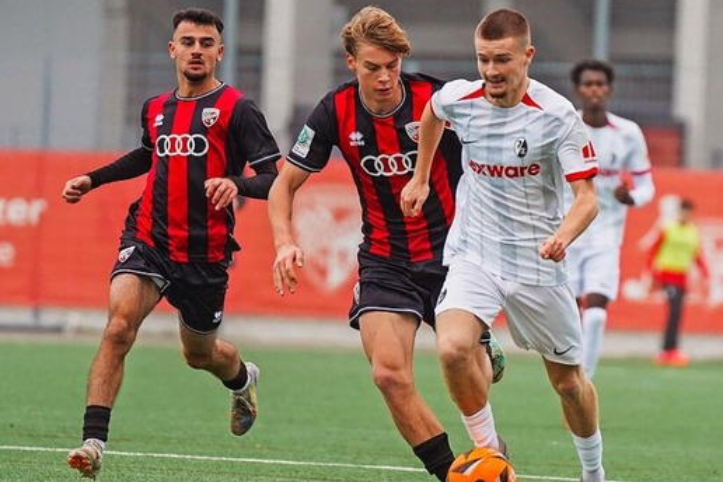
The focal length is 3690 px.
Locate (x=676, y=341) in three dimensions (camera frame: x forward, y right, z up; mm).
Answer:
(43030, 3664, -1167)

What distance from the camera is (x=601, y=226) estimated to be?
1013 inches

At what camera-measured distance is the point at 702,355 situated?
149 ft

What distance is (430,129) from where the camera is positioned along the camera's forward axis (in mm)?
14643

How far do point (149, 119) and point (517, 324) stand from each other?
343 cm

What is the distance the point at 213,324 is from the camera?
59.4 ft

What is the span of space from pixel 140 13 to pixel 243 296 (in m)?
17.9

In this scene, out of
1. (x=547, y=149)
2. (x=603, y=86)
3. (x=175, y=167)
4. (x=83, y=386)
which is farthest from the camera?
(x=83, y=386)

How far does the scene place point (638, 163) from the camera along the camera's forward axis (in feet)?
83.7

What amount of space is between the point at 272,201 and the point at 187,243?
2270 mm

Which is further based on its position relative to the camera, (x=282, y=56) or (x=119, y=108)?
(x=282, y=56)

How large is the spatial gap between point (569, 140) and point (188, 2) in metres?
51.9

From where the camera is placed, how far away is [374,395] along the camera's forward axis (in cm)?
3014

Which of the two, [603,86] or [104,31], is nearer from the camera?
[603,86]

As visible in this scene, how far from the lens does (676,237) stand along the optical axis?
42910 millimetres

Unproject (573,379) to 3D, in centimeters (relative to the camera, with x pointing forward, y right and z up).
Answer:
(1427, 82, -53)

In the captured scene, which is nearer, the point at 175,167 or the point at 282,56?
the point at 175,167

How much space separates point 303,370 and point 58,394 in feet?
29.3

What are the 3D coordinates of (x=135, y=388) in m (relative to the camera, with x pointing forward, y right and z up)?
(29.63, -1.82, -1.19)

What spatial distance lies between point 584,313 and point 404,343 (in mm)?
10917

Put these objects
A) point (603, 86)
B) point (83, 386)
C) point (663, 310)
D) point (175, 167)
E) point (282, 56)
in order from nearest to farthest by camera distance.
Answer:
point (175, 167) < point (603, 86) < point (83, 386) < point (663, 310) < point (282, 56)

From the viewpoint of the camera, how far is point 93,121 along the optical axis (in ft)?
161

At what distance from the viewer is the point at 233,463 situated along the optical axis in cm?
1848
